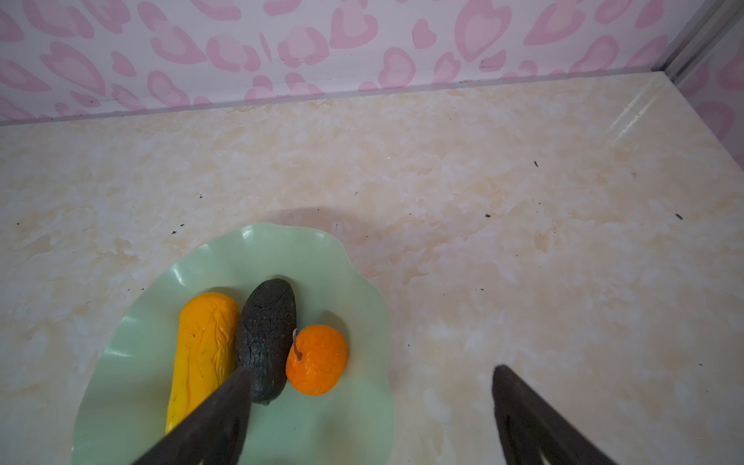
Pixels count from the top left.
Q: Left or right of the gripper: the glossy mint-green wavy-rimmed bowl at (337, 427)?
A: left
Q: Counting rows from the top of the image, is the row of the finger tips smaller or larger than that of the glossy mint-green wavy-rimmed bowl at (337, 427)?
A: smaller
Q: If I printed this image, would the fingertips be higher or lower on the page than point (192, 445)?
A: higher
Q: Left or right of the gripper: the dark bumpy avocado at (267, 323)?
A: left
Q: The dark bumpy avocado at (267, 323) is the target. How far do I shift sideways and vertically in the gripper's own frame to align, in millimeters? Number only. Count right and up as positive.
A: [-81, -71]
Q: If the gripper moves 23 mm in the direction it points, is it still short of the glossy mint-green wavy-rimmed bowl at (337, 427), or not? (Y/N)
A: Y
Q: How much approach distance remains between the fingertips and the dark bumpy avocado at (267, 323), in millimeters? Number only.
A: 98
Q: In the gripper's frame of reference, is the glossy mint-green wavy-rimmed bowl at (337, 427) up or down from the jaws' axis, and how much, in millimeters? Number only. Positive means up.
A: -129
